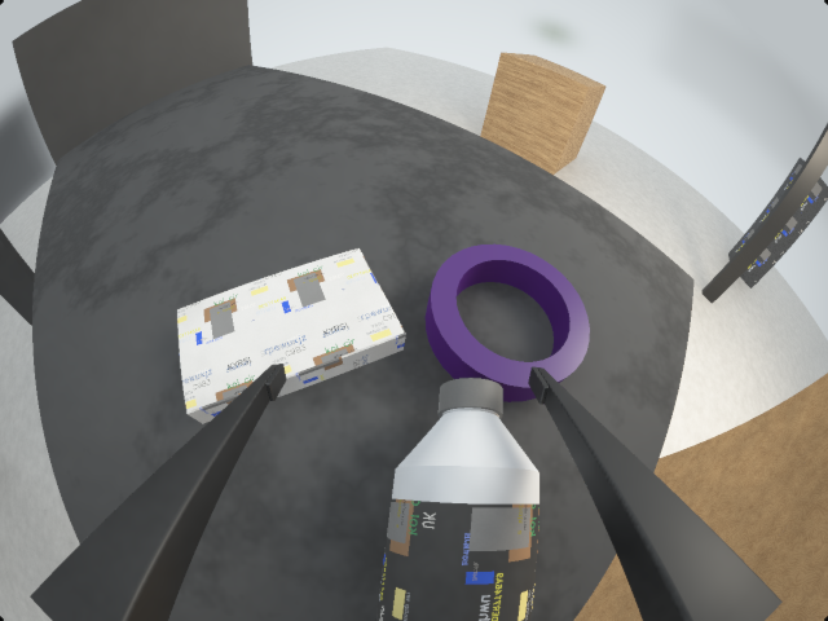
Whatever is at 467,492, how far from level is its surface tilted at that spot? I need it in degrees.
14

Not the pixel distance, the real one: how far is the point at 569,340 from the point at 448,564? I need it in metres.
0.144

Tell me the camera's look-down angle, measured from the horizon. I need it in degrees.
55

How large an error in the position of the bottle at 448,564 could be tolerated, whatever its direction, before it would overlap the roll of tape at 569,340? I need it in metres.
0.010

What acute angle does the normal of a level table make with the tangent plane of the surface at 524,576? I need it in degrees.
54

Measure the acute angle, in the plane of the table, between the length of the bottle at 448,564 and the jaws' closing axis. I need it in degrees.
84

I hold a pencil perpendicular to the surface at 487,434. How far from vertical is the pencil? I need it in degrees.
35

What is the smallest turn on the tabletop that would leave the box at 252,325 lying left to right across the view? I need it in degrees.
27

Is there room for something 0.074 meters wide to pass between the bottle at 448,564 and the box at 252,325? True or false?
false

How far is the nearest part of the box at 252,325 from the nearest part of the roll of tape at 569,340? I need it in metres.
0.017

